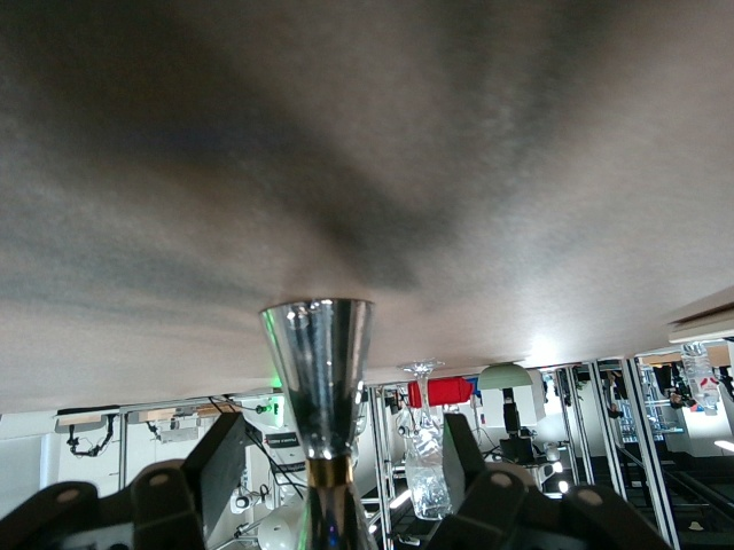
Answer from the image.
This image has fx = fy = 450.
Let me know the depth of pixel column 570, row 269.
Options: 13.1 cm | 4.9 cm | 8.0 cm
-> 13.1 cm
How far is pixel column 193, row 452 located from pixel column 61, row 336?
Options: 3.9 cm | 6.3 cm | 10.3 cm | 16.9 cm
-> 6.3 cm
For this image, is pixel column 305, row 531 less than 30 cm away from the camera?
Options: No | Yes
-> Yes
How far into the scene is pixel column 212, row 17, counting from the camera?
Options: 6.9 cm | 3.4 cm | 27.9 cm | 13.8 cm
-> 3.4 cm
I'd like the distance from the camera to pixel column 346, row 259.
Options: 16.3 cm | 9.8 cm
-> 9.8 cm
